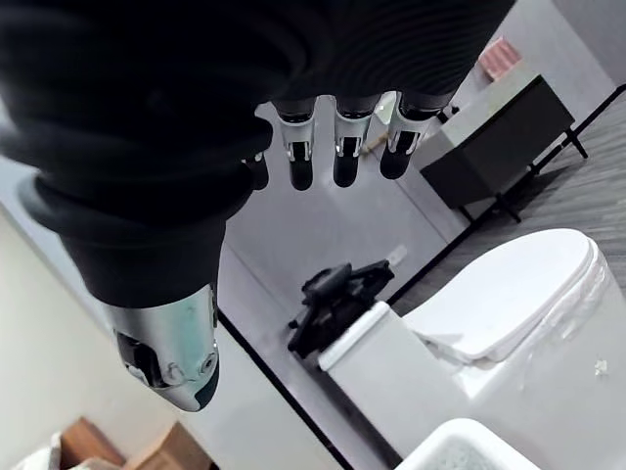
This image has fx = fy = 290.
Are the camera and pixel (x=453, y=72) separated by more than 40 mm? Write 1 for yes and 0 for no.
1
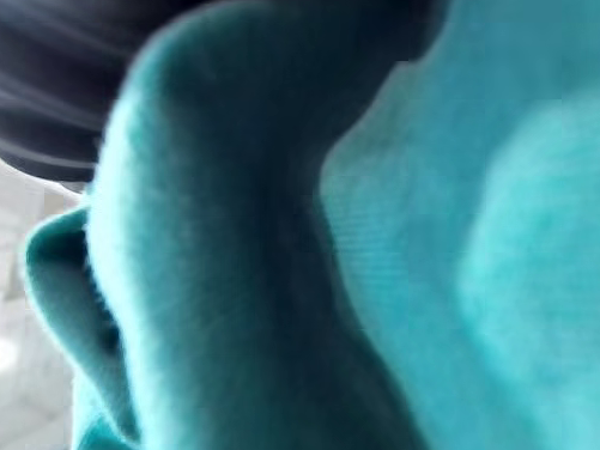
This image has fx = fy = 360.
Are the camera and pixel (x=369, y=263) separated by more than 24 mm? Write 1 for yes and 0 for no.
1
